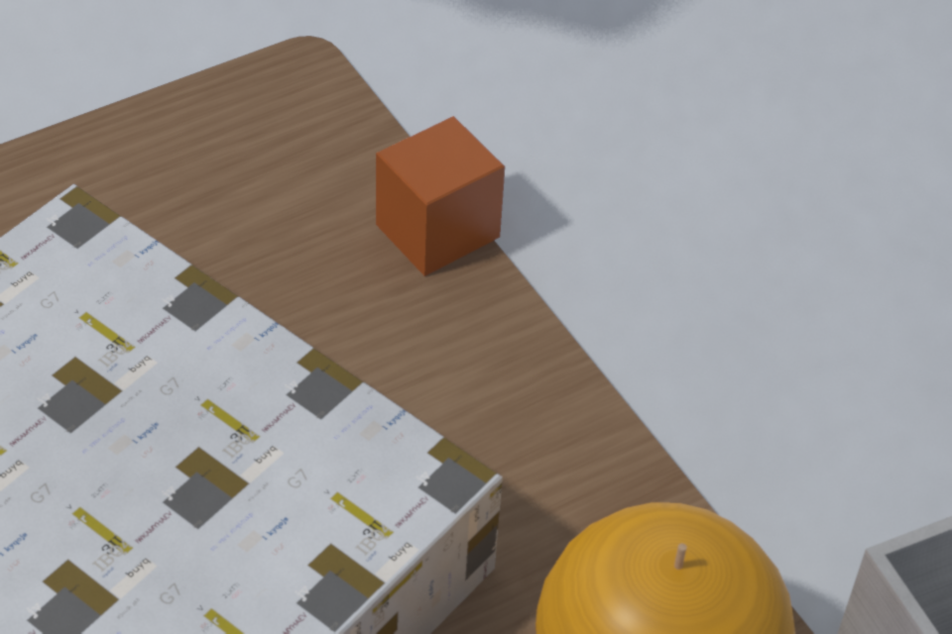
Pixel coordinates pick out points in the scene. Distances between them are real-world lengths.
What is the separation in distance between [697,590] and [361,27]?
36.1cm

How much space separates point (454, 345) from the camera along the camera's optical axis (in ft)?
2.489

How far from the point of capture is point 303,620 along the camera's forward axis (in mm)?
614

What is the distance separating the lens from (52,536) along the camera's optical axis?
63.0 centimetres

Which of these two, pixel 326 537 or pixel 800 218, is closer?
pixel 326 537

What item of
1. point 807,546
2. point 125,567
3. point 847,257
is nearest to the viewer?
point 125,567

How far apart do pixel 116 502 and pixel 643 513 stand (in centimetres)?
16.6

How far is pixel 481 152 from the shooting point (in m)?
0.767

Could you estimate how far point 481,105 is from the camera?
0.847 meters

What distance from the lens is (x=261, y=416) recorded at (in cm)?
66.4

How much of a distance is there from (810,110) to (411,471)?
0.959 feet

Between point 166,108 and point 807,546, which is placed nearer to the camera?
point 807,546

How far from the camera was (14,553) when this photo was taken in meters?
0.626

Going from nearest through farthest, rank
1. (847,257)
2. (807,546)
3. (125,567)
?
(125,567)
(807,546)
(847,257)

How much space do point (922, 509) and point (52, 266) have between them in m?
0.319

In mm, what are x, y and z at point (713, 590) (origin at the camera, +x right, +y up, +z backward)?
(71, -82, -605)

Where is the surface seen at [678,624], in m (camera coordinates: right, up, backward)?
(0.060, -0.091, -0.599)

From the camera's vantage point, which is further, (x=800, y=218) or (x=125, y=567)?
(x=800, y=218)

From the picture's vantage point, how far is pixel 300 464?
652 millimetres

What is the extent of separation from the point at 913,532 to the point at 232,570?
0.209 metres

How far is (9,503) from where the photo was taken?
2.092ft

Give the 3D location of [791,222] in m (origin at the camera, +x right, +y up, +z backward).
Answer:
(0.127, 0.038, -0.810)

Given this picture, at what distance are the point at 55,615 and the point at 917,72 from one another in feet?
1.491
